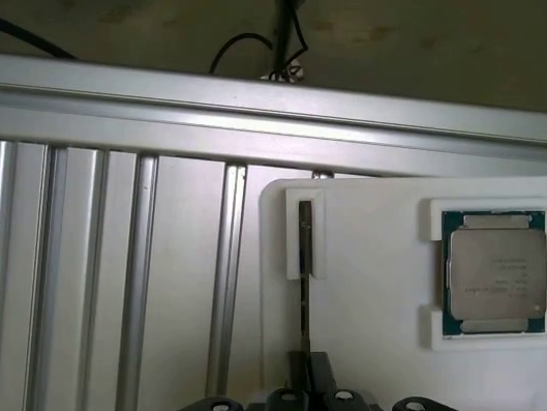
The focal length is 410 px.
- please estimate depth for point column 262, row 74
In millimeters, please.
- About 1049 millimeters
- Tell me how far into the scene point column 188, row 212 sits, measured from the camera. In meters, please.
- About 0.184 meters
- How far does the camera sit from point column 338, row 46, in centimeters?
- About 105.7 centimeters
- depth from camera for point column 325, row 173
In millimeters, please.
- About 188 millimeters
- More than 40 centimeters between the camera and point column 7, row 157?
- No
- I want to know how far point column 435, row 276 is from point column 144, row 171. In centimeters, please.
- About 13.9 centimeters
